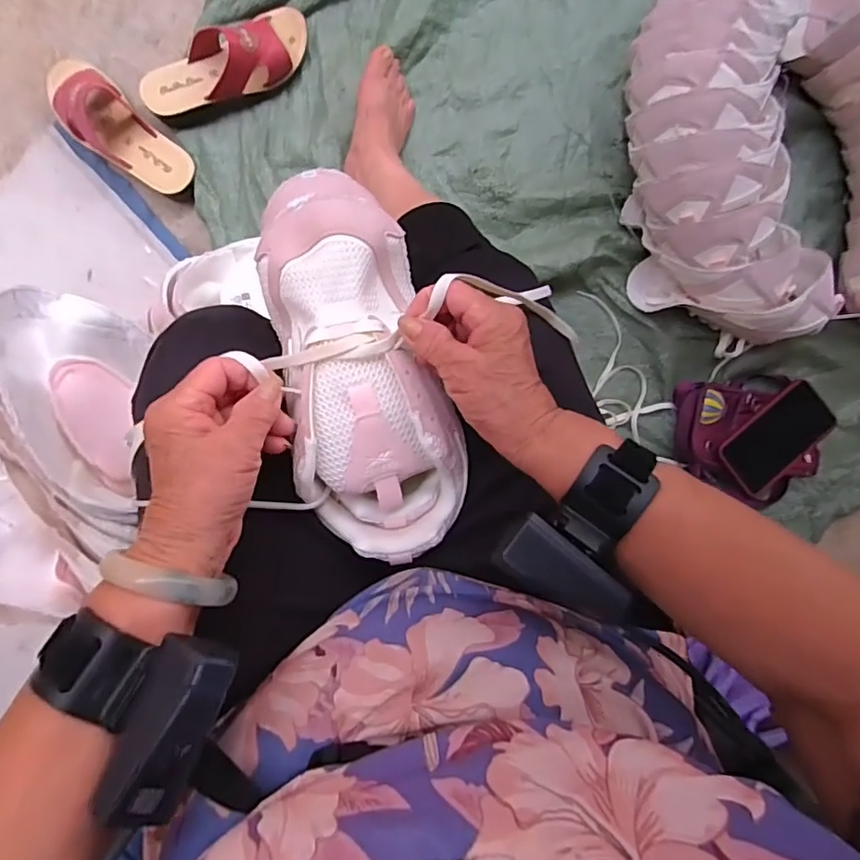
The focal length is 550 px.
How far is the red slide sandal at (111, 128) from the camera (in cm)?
69.4
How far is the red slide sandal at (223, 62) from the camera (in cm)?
69.4
